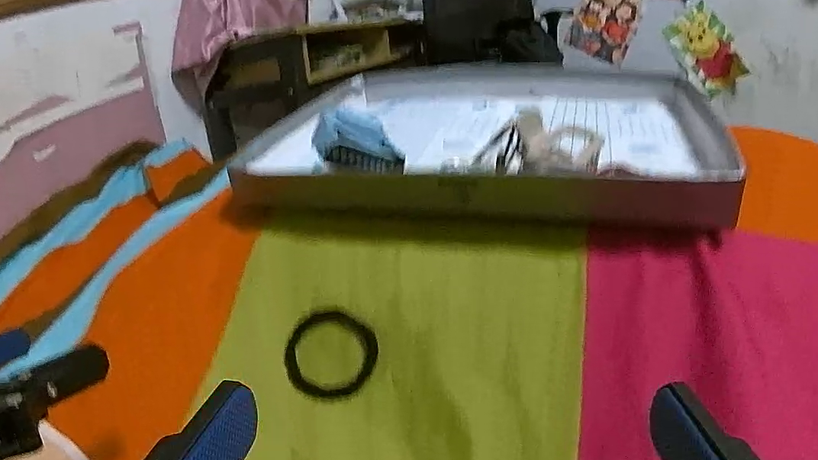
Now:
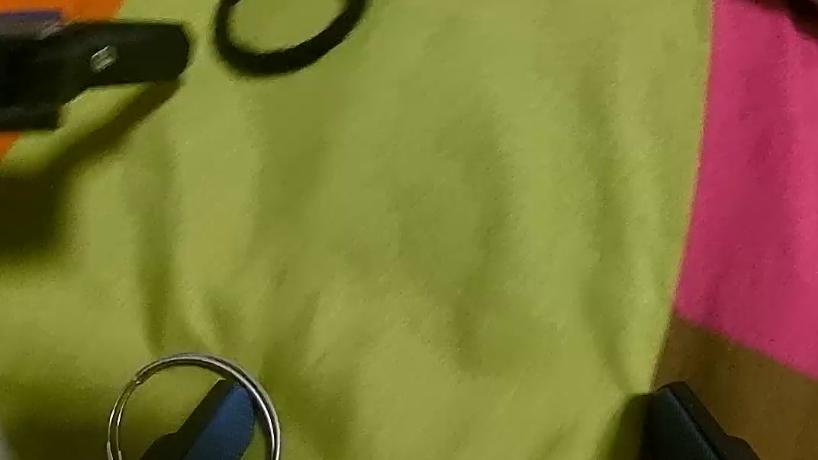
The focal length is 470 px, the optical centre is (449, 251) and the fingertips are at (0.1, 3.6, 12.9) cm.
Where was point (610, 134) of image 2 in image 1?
[522, 399]
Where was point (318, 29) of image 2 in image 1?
[356, 369]
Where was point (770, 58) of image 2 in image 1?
[631, 298]
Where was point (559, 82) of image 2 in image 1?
[491, 374]
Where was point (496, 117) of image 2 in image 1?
[459, 409]
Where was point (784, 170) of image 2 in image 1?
[640, 383]
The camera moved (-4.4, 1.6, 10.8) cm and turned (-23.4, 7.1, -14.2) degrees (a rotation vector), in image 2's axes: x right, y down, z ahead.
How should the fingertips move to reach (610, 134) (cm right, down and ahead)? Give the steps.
In image 1: (522, 399)
Lens distortion: small
With the camera's turn undone = (522, 399) rotated by (23.4, -7.1, 14.2) degrees = (448, 209)
Disparity in x = 448 − 610 = -162 px
Pixels from centre = 448 − 449 = -1 px
Depth = (focal length × move right − pixels from centre × move ahead) ÷ disparity = (470 × (-4.4) − (-1) × 10.8) ÷ (-162) = (-2068 − (-10.8)) ÷ (-162) = -2057.2 ÷ (-162) = 12.7 cm
Right of the camera ≈ 4.6 cm
Down from the camera ≈ -3.4 cm
Offset = (right, down, depth) − fingertips = (4.6, -3.4, 12.7) − (0.1, 3.6, 12.9) = (4.5, -7.0, -0.2) cm
Would closing now pinch that exact spot? no
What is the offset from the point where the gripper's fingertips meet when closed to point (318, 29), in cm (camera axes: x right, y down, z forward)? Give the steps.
In image 1: (356, 369)
Lens distortion: too large to triangulate
Depth by eye ≈ 13.4 cm
Right of the camera ≈ -4.2 cm
Down from the camera ≈ -7.1 cm
Offset = (right, down, depth) − fingertips = (-4.2, -7.1, 13.4) − (0.1, 3.6, 12.9) = (-4.3, -10.7, 0.5) cm
Would closing now pinch that exact spot? no
